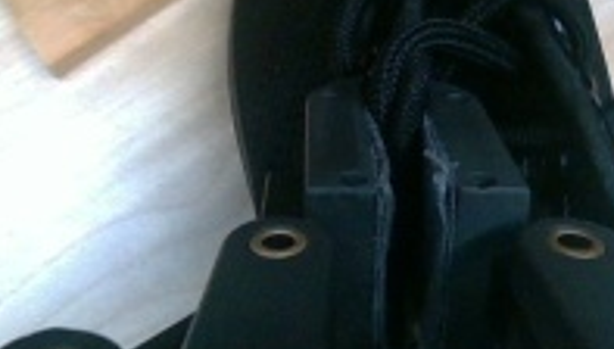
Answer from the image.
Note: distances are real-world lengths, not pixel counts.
measured distance pixel <160, 316> to pixel <191, 244>	2.2 cm
measured distance pixel <85, 253> to pixel <85, 316>	1.8 cm
measured distance pixel <210, 29> to pixel <459, 123>	14.1 cm
